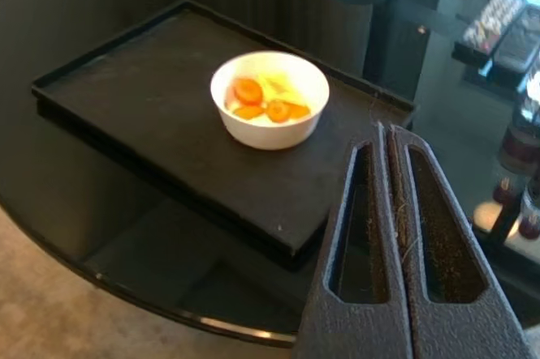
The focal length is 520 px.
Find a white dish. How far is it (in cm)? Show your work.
Pixel: (265, 134)
Endpoints: (212, 100), (327, 100)
Apparent span = 327 - 212 = 115 px
True span ≈ 11.9 cm
Distance = focal length · true span / apparent span = 520 · 11.9 / 115 = 53.8 cm
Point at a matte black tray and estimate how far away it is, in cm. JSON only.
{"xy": [128, 96], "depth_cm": 56.9}
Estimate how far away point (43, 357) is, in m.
0.772
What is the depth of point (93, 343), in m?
0.794
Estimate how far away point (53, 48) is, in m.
0.620
